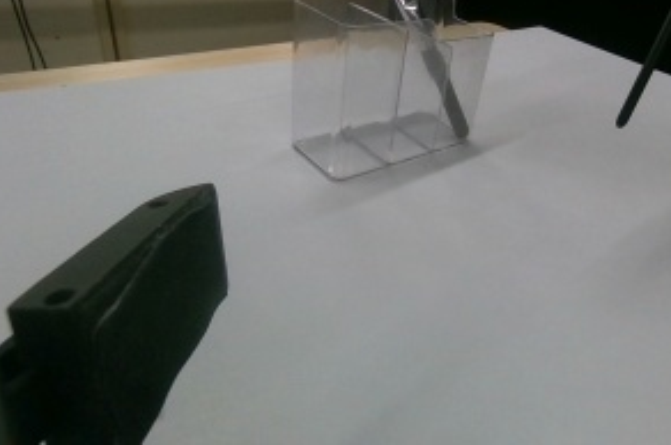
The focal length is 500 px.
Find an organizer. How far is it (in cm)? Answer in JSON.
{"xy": [387, 72], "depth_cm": 29.3}
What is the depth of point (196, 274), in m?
0.080
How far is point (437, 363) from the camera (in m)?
0.210
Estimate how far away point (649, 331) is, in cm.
24.2
